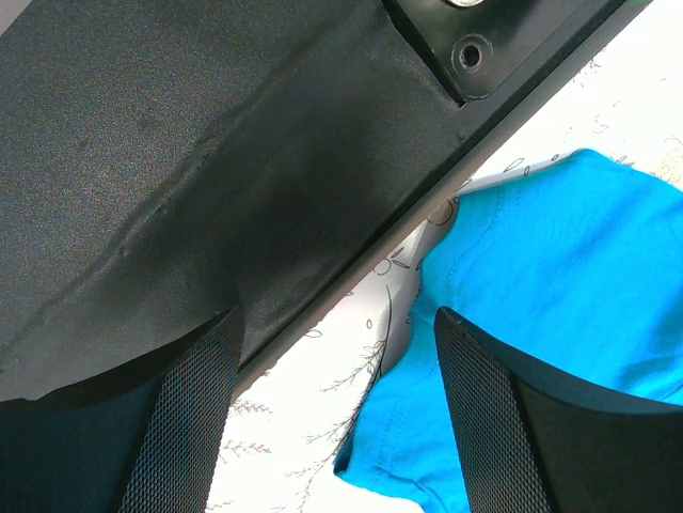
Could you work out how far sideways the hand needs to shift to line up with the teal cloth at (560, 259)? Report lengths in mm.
right 91 mm

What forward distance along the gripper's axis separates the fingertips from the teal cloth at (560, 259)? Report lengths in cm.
roughly 2.9 cm

